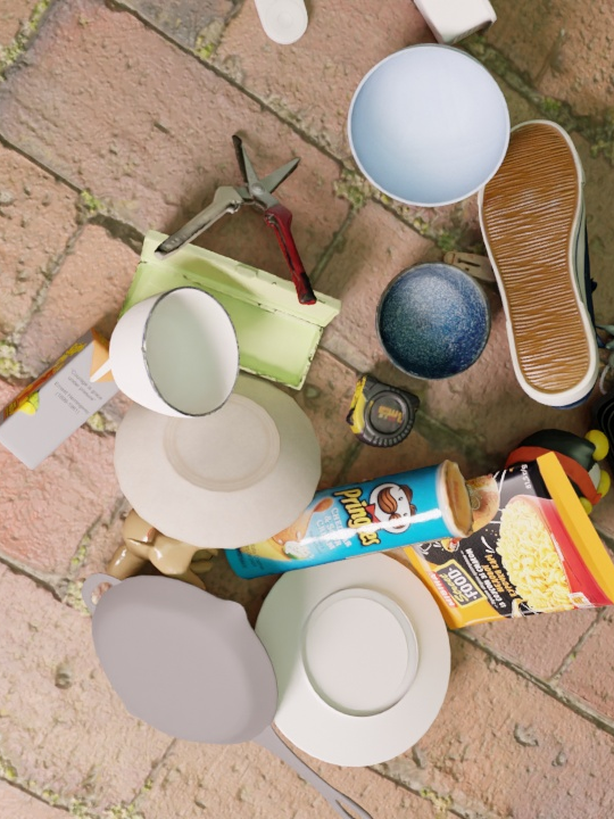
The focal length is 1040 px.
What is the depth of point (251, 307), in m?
0.945
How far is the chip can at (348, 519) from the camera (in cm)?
97.4
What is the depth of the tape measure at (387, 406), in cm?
103.2
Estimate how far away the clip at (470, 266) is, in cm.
103.6
